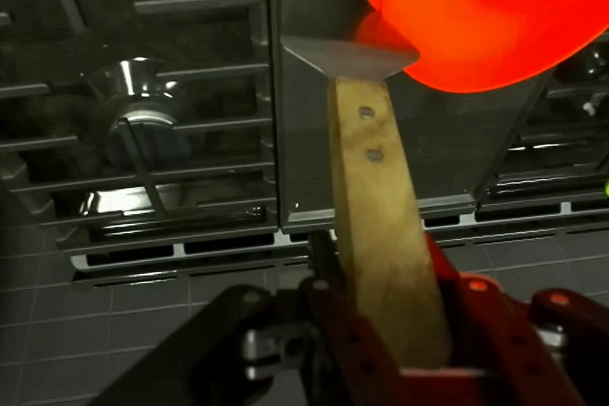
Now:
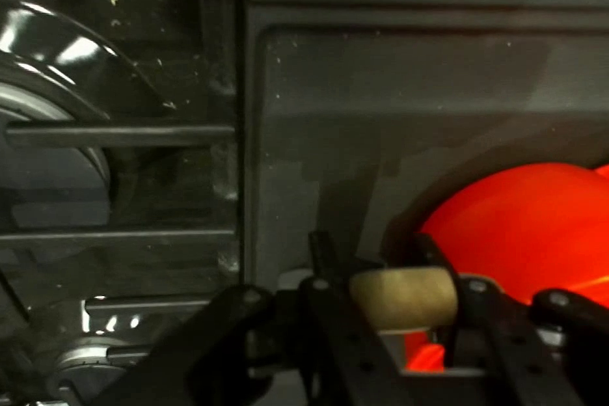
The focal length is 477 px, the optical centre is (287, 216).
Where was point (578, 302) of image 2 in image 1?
on the gripper
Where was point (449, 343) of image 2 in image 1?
on the gripper
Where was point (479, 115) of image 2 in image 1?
out of view
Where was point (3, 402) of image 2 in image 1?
[72, 144]
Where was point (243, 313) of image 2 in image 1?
on the gripper
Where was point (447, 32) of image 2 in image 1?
out of view
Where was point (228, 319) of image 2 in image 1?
on the gripper
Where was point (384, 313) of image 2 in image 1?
moved
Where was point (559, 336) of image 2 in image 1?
on the gripper
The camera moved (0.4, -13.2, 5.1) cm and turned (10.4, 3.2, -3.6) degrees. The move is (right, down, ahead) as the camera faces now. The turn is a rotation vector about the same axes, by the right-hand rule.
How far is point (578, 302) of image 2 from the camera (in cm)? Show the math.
In image 1: it moves with the camera, so can't triangulate
Depth ≈ 11.7 cm
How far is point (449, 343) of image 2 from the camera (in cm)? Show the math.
In image 1: it moves with the camera, so can't triangulate
Depth ≈ 13.4 cm
